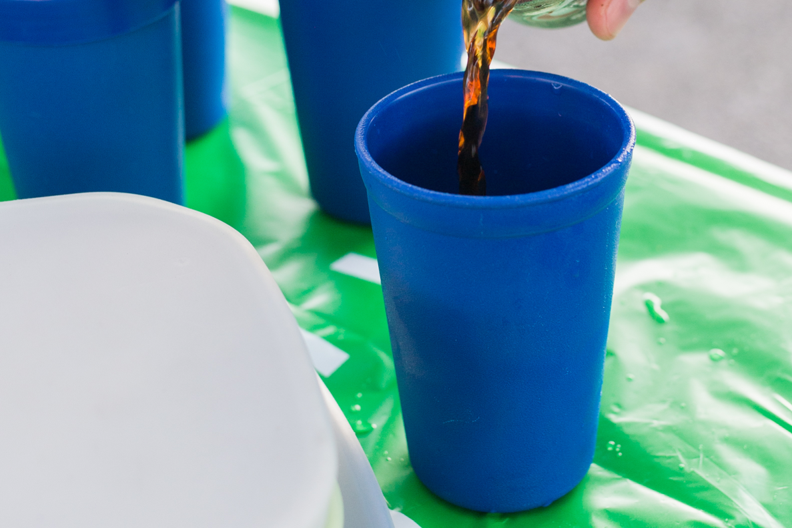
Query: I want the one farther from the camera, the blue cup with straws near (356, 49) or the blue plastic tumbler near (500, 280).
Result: The blue cup with straws.
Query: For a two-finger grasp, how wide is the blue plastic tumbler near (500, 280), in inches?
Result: 2.5 inches.
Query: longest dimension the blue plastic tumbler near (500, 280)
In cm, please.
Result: 12.2 centimetres.
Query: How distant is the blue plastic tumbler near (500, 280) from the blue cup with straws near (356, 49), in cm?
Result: 14.1 centimetres.
